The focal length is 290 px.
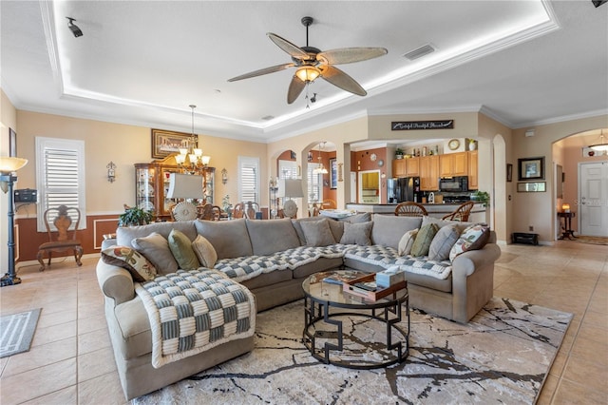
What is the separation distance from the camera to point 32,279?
4.19m

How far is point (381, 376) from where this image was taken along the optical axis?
1.90 m

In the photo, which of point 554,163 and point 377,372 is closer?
point 377,372

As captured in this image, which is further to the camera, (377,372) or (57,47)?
(57,47)

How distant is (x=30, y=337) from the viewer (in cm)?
249

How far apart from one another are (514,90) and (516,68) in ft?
3.21

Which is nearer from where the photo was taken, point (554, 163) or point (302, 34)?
point (302, 34)

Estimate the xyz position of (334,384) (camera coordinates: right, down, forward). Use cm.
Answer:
(19, 114, 183)

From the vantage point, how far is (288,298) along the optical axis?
311 centimetres

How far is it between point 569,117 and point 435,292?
19.6 ft

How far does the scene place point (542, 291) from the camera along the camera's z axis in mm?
3566

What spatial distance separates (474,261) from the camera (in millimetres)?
2607

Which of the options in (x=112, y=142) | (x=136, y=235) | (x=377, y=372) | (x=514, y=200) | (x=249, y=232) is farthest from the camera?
(x=514, y=200)

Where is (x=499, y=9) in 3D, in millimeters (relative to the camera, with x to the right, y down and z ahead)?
(1846, -1819, 2766)

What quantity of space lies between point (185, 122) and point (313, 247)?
14.3 feet

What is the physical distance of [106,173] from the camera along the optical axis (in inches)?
230

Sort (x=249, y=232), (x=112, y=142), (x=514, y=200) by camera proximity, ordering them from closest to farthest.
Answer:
(x=249, y=232) → (x=112, y=142) → (x=514, y=200)

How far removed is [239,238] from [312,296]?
1642 millimetres

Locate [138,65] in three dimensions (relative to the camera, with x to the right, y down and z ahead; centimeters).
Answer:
(-217, -180, 383)

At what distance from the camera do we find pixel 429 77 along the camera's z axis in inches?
157

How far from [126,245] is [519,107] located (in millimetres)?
6710

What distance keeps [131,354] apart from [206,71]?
3.57 metres

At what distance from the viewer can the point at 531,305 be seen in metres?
3.11
